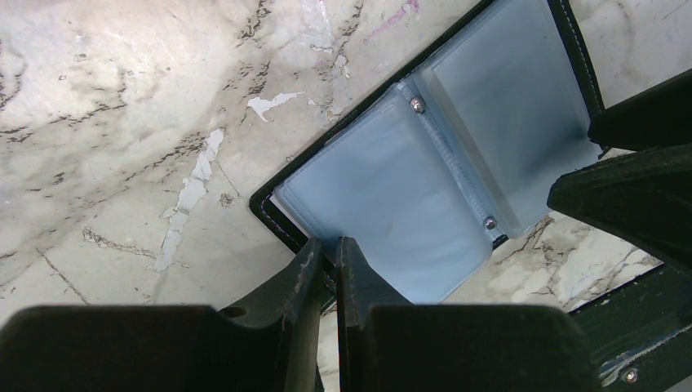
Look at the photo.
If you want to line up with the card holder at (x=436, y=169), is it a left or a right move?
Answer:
right
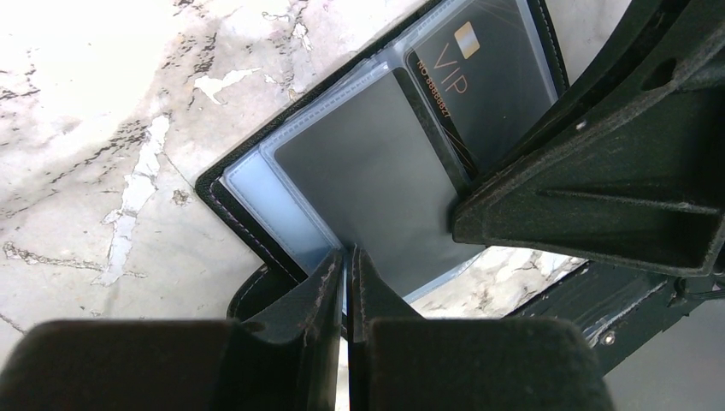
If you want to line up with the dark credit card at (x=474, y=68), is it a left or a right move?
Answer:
right
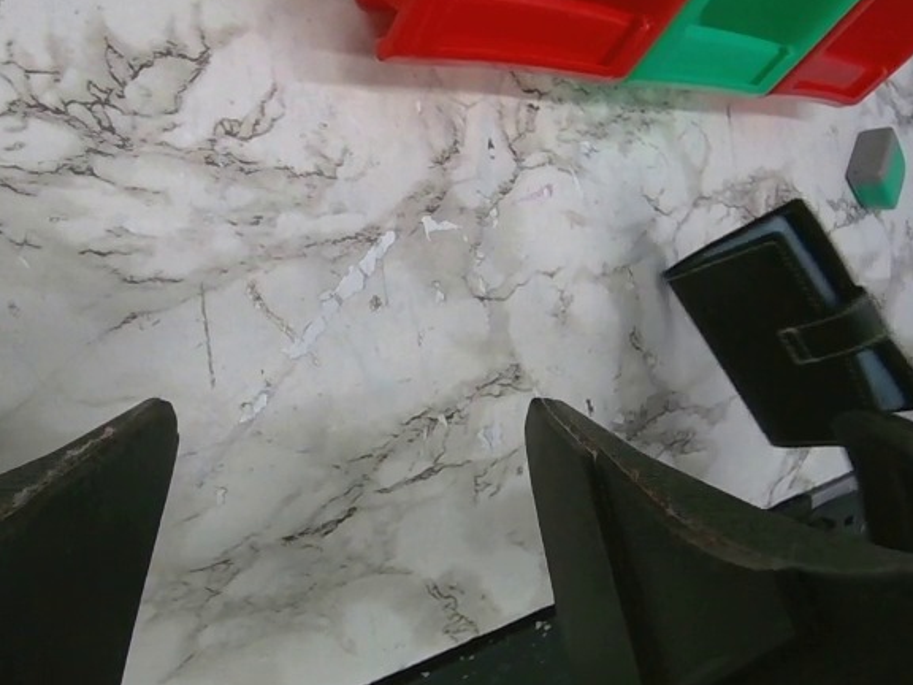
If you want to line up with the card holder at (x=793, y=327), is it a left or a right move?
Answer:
right
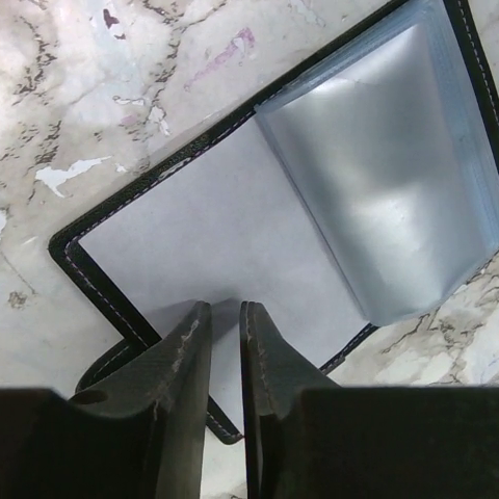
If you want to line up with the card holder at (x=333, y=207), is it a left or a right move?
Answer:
right
